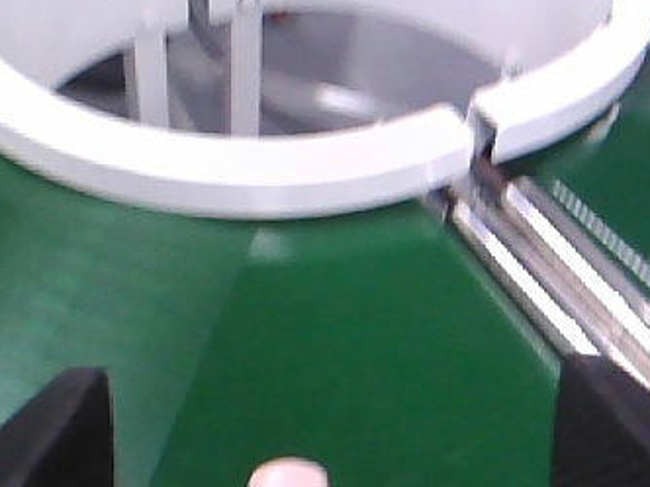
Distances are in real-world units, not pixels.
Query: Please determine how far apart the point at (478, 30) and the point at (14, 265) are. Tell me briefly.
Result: Approximately 0.613 m.
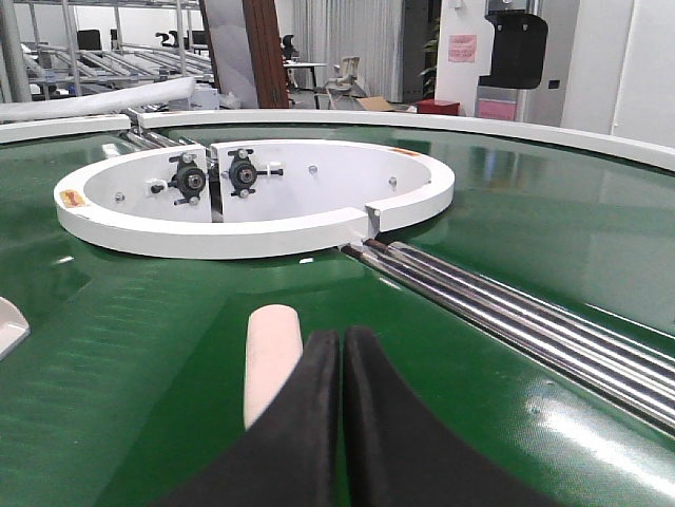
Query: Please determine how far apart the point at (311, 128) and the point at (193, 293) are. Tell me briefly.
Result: Approximately 1.108 m.
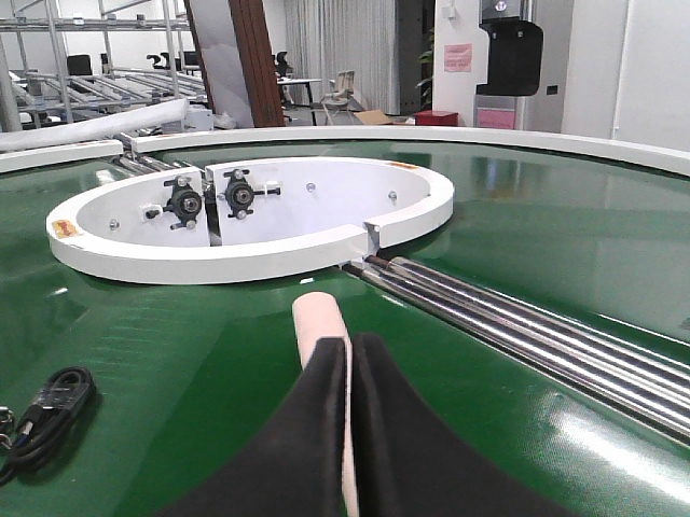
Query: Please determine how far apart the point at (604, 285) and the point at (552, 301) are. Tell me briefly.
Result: Approximately 0.078 m.
